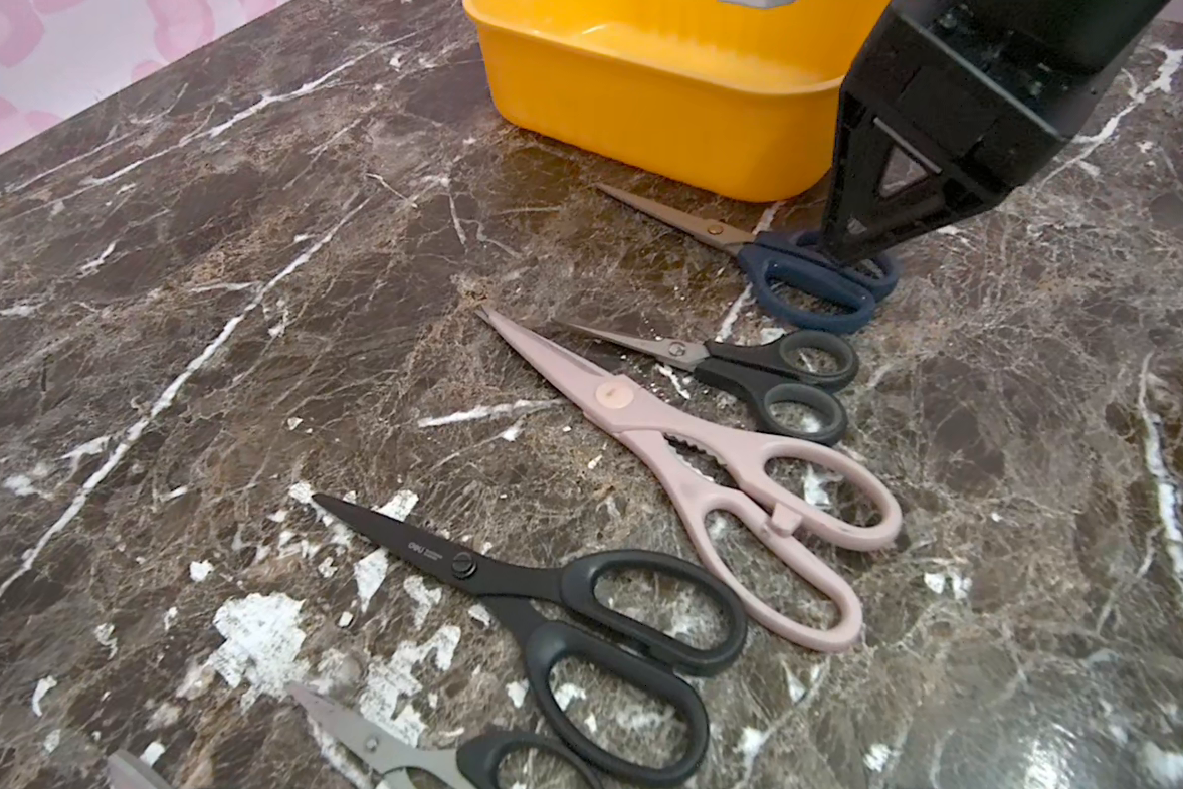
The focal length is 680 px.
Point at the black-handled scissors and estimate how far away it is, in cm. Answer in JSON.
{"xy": [766, 375], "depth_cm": 29.0}
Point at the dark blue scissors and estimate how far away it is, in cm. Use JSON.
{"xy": [779, 257], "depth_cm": 33.2}
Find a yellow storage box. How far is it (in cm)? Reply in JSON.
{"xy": [678, 81], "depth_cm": 33.4}
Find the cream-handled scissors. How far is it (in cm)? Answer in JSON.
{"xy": [612, 400], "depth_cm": 28.7}
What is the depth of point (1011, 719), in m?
0.210
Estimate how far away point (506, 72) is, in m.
0.405
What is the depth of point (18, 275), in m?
0.384
